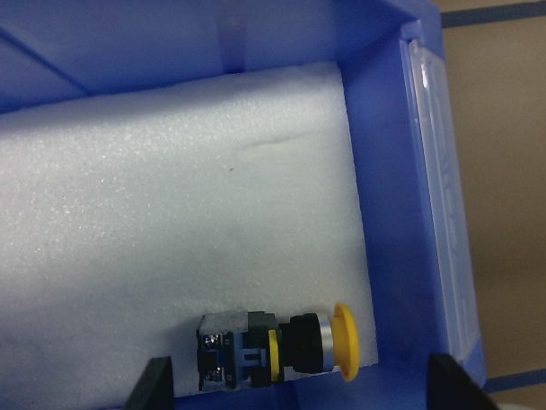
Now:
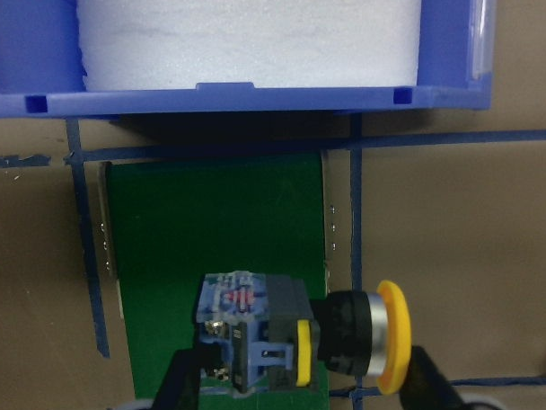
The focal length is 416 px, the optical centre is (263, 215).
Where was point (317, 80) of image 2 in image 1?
hidden
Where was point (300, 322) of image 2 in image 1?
moved
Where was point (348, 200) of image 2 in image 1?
out of view
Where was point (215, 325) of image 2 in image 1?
moved
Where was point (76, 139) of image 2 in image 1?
out of view
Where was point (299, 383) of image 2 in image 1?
moved
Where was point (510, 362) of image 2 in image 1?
out of view
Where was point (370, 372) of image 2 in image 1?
moved
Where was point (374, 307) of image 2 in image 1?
moved
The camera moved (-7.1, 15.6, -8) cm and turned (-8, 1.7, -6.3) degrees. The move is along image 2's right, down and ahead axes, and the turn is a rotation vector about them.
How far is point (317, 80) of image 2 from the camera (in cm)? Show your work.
Match in image 1: hidden, so can't triangulate
Depth ≈ 32.2 cm
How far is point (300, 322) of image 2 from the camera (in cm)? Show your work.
Match in image 1: it moved, so can't triangulate
Depth ≈ 13.4 cm
